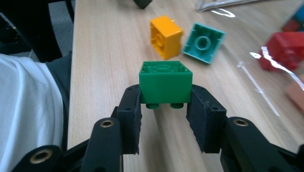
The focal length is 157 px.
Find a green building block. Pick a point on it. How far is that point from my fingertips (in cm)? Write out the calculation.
Where the fingertips would meet: at (164, 95), depth: about 11.2 cm
Green building block: at (165, 84), depth: about 9.1 cm
Forward = object depth - fingertip depth = 9.1 - 11.2 = -2.1 cm
Right of the fingertips: about -0.1 cm
Down from the fingertips: about -0.8 cm
Total distance = sqrt(forward^2 + right^2 + down^2) = sqrt((-2.1)^2 + (-0.1)^2 + (-0.8)^2) = 2.2 cm
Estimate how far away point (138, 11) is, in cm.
22.5
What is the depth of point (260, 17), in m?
0.206
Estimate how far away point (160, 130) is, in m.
0.127
